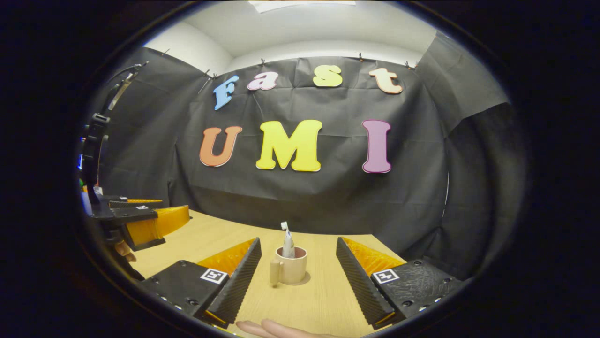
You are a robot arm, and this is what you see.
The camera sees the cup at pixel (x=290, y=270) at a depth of 0.286m.
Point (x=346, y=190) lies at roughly 0.727m from the camera.
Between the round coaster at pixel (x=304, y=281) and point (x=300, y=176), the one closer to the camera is the round coaster at pixel (x=304, y=281).
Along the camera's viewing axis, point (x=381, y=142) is 0.683m out.
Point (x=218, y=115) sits 0.919m from the camera.
